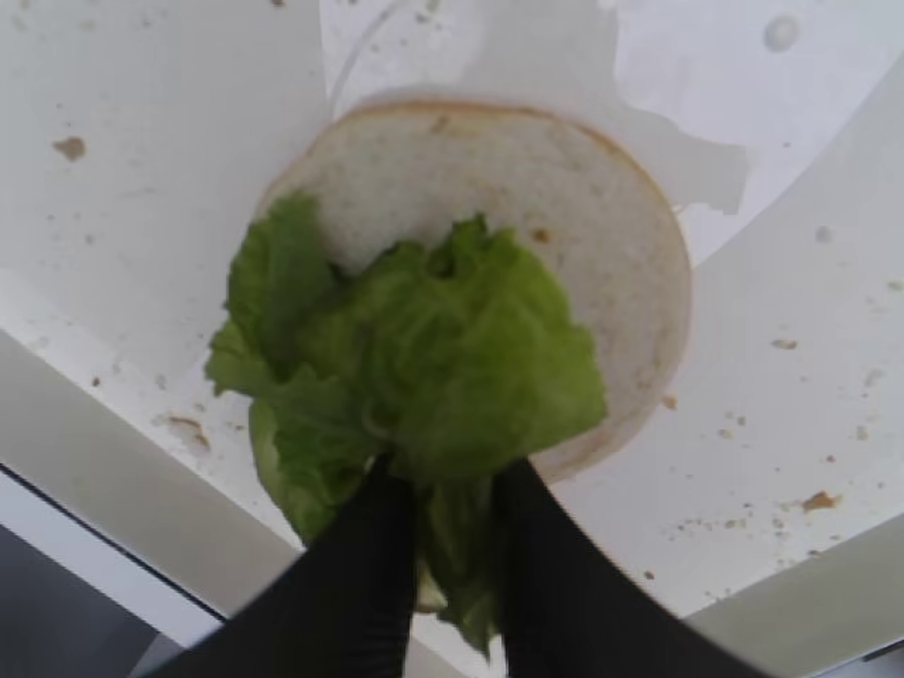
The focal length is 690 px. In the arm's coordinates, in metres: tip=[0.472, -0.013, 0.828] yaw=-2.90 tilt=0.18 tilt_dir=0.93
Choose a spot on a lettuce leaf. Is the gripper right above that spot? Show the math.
Lettuce leaf: pixel (444, 360)
Where the gripper would land: (454, 508)
Offset right in the image ~ -0.002 m
Offset up in the image ~ 0.030 m
Image right, in the arm's axes = (cos(yaw), sin(yaw)) = (cos(-2.90), sin(-2.90)) = (-0.971, -0.239)
Image up, in the arm's axes = (-sin(yaw), cos(yaw)) = (0.239, -0.971)
Move = offset right * image right + offset up * image up = -0.002 * (-0.971, -0.239) + 0.030 * (0.239, -0.971) = (0.009, -0.029) m
Goal = tip + move = (0.472, -0.013) + (0.009, -0.029) = (0.481, -0.042) m
Length of the move = sqrt(0.009**2 + (-0.029)**2) = 0.030 m
Lined up (within 0.02 m)? 0.030 >= 0.02, so no
